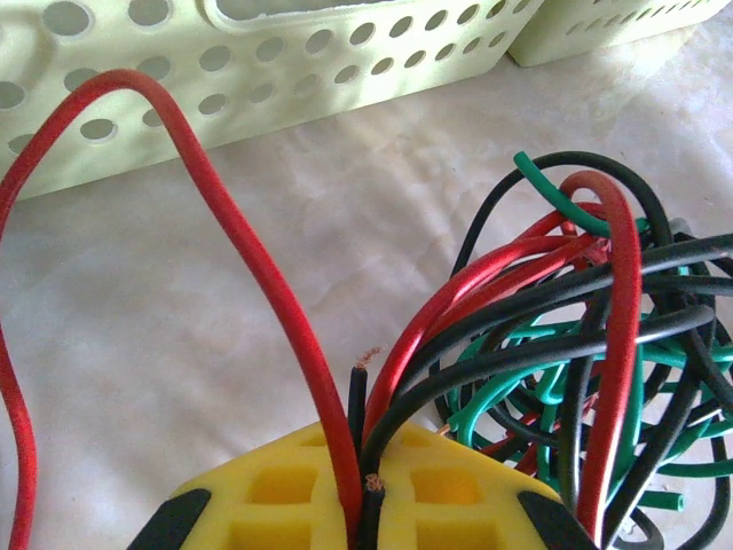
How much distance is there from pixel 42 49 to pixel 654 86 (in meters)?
0.280

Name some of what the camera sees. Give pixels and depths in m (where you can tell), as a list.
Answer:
- cables (573,367)
- table (172,344): 0.118 m

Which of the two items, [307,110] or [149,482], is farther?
[307,110]

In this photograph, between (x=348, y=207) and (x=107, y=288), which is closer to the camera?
(x=107, y=288)

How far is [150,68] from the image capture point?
3.91 inches

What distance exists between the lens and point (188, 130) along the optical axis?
0.204 feet

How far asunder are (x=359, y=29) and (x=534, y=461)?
122mm

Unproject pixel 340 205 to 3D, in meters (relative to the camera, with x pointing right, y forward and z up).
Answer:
(-0.006, 0.151, 0.024)

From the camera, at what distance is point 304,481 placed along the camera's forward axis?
0.231 ft

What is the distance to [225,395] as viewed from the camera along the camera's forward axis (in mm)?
117

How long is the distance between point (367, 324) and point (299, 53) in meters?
0.078

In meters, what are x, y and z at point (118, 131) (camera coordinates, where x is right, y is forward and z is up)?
(-0.060, 0.111, 0.037)

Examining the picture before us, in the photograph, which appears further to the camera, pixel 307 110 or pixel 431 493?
pixel 307 110

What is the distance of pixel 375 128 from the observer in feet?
0.556

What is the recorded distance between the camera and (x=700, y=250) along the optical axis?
0.221ft

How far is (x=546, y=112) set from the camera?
20.5 centimetres

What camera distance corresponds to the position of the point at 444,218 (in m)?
0.162
